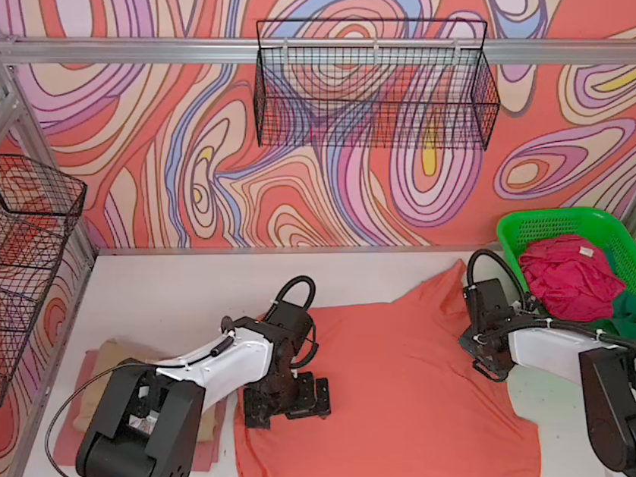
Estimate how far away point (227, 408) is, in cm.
98.5
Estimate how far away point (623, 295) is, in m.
1.111
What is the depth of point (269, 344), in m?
0.703
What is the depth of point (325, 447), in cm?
94.0
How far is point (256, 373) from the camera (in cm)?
70.0
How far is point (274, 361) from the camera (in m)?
0.736
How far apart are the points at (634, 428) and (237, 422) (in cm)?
62.0
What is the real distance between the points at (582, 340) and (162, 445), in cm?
47.9
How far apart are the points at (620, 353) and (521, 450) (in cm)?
38.3
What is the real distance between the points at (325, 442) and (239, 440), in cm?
14.4
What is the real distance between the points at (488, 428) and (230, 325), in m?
0.497
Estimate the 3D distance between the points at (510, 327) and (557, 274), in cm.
38.8
